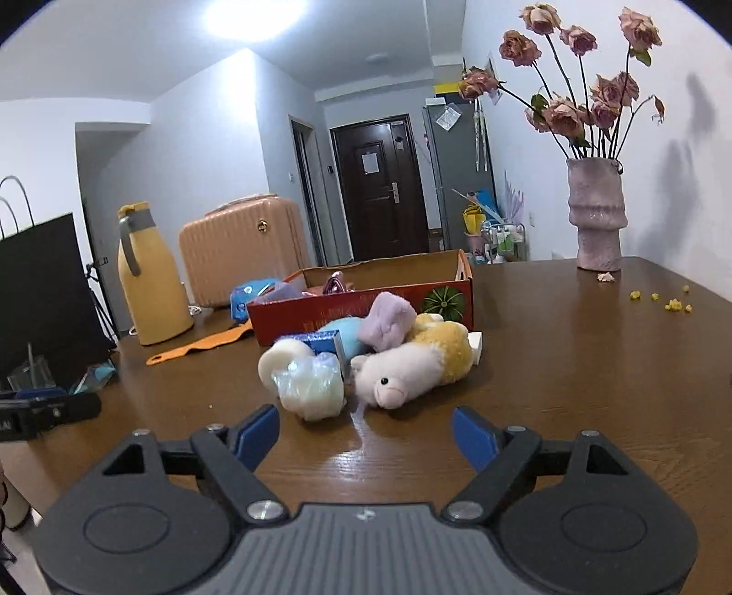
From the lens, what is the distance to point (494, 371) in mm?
333

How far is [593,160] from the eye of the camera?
19.37 inches

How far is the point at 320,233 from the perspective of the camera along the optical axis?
13.194 ft

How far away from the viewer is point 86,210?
10.358 ft

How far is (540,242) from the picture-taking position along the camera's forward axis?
5.543 feet

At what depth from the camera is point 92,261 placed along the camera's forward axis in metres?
2.141

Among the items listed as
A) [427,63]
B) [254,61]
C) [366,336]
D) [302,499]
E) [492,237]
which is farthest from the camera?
[427,63]

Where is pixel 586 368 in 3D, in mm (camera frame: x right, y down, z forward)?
(227, 39, 299)

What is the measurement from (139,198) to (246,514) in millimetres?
4131

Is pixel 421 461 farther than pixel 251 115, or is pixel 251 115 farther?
pixel 251 115

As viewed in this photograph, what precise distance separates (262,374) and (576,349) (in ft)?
1.148

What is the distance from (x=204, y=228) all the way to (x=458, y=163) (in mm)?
2710

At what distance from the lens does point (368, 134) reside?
14.074 ft

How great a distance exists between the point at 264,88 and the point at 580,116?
3.268m

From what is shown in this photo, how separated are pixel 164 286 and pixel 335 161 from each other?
4.544 metres

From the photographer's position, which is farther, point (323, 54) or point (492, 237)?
point (323, 54)

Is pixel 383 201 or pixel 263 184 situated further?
pixel 383 201

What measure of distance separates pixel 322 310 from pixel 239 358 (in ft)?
0.490

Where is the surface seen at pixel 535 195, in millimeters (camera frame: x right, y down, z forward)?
(938, -752, 1627)

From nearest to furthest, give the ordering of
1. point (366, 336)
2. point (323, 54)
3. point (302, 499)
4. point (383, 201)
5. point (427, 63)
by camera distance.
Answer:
point (302, 499)
point (366, 336)
point (323, 54)
point (427, 63)
point (383, 201)

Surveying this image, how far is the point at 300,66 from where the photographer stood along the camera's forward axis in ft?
9.675

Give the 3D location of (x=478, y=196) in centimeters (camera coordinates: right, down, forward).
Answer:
(94.5, -113.9, 263.2)

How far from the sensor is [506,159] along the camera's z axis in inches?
82.85
